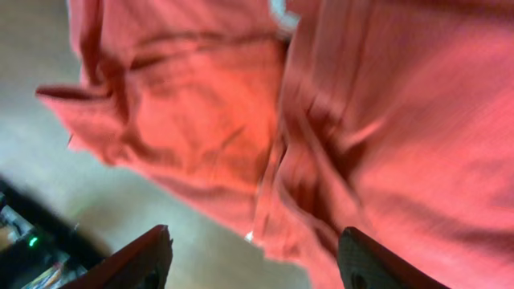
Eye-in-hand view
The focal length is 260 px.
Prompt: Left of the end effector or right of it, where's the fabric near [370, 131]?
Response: right

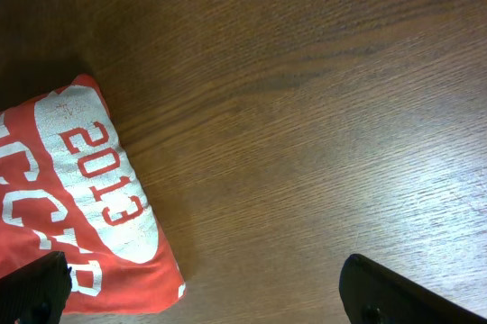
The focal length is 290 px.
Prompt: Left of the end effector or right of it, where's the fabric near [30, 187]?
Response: left

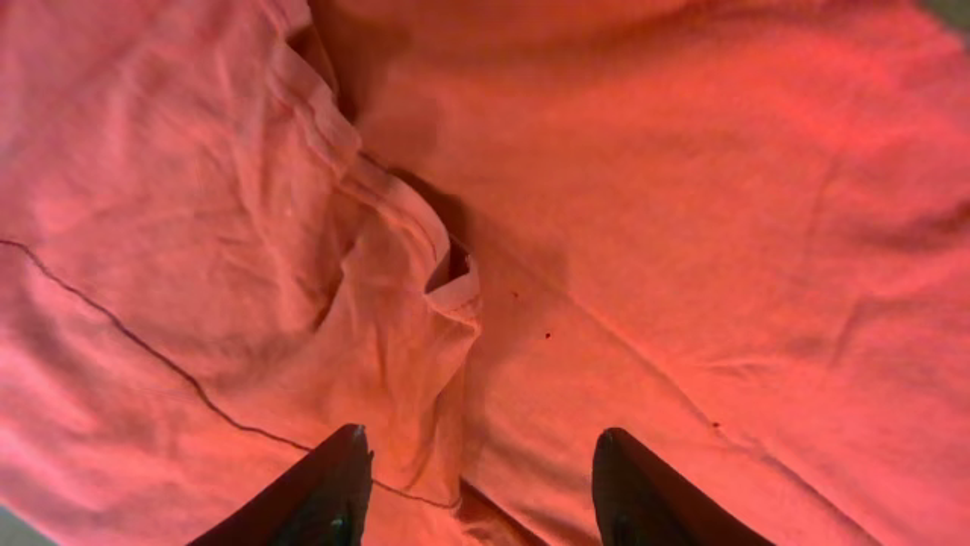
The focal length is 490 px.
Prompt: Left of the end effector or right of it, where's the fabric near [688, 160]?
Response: right

